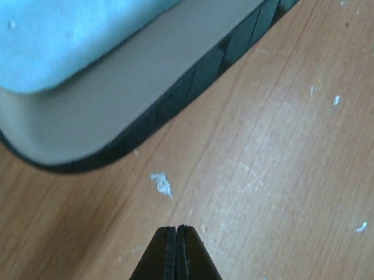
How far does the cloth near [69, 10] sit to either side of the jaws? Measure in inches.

left by 1.5 in

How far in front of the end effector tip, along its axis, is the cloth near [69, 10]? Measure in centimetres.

about 3.7 cm

